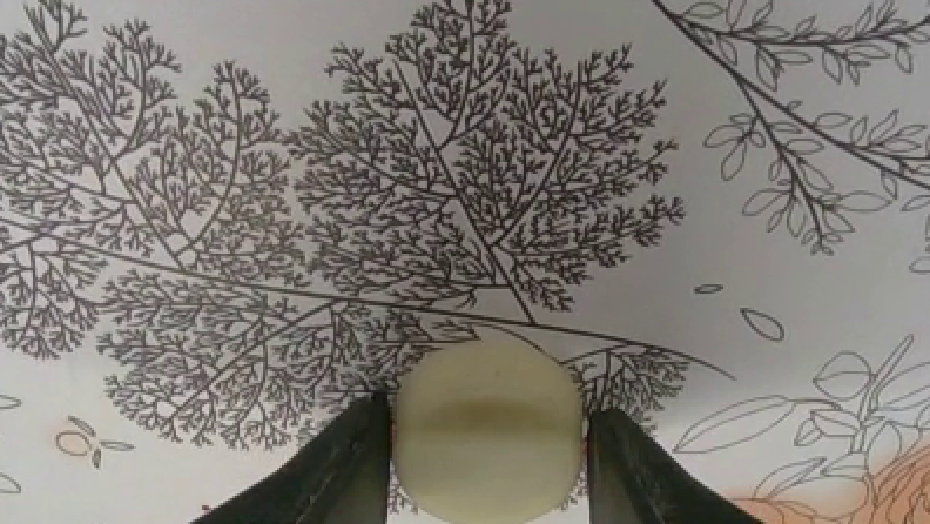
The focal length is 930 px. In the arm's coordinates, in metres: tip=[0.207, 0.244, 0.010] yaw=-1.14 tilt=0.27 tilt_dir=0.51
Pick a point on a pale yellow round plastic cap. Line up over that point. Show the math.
Pale yellow round plastic cap: pixel (489, 407)
Spot straight below the gripper: (487, 422)
Gap right in the image ≈ 0.001 m
Gap up in the image ≈ 0.011 m
Image right, in the arm's axes = (cos(yaw), sin(yaw)) = (cos(-1.14), sin(-1.14)) = (0.418, -0.909)
Image up, in the arm's axes = (-sin(yaw), cos(yaw)) = (0.909, 0.418)
Move = gap right × image right + gap up × image up = 0.001 × (0.418, -0.909) + 0.011 × (0.909, 0.418) = (0.010, 0.004) m
Goal = tip + move = (0.207, 0.244) + (0.010, 0.004) = (0.217, 0.248) m
Distance to move = √(0.010² + 0.004²) = 0.011 m
Lined up before moving (within 0.02 m)? 0.011 < 0.02, so yes
